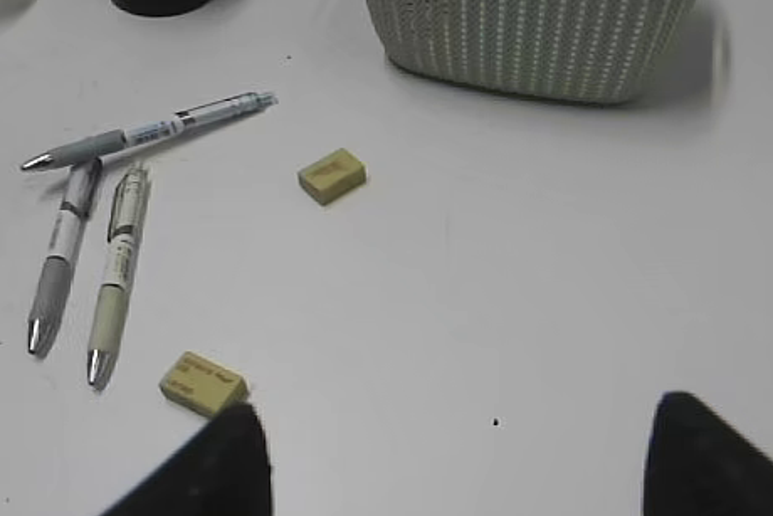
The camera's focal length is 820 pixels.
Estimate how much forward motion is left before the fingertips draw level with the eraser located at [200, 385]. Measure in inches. 8.7 inches
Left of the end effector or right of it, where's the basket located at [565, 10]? Right
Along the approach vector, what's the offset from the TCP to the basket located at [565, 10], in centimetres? 37.2 centimetres
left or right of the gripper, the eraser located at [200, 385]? Left
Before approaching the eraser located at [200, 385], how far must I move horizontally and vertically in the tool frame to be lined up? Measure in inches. 4.4 inches left and 4.6 inches down
